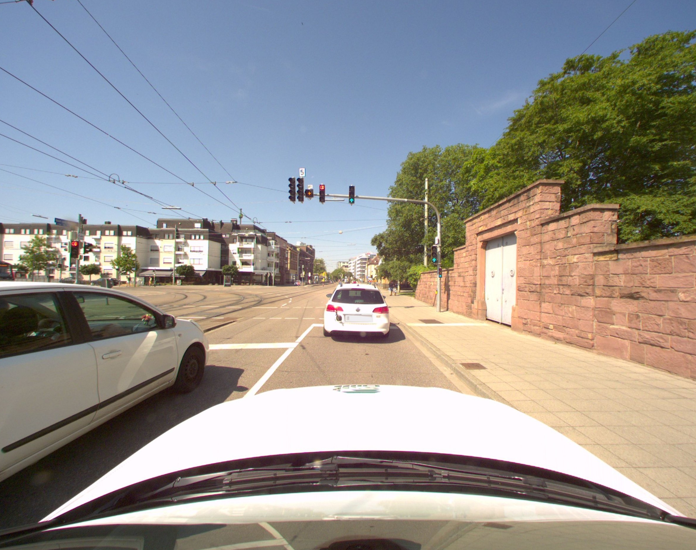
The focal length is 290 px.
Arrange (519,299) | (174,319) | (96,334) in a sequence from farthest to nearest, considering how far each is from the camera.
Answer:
1. (519,299)
2. (174,319)
3. (96,334)

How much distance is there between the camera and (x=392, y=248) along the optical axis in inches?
991

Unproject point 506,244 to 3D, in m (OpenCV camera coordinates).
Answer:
(5.11, -0.96, 9.14)

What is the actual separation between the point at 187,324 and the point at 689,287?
6996mm

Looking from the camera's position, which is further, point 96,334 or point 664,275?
point 664,275

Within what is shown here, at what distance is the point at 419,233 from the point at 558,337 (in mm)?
19890

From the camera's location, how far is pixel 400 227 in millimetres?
23032

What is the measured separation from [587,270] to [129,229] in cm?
7663

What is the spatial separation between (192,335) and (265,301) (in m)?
17.2

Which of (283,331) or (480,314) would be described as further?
(480,314)

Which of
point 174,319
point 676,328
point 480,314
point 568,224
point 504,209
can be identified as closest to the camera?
point 174,319

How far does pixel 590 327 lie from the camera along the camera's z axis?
18.2ft

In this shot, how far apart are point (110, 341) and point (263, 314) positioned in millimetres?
10048

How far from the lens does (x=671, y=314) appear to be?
4.10m

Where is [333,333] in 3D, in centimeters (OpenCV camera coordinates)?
(-38, 152, 753)

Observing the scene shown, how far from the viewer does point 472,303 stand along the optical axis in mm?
10930

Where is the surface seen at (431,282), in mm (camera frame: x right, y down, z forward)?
(5104, 466, 17316)

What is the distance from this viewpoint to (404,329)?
921 cm

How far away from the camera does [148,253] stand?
214 feet

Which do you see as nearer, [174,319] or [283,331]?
[174,319]

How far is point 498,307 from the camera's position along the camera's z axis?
9.60m

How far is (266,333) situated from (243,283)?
218 feet

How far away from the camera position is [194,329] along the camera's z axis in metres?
4.17
